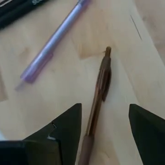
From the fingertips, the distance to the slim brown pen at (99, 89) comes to 5.5 cm.
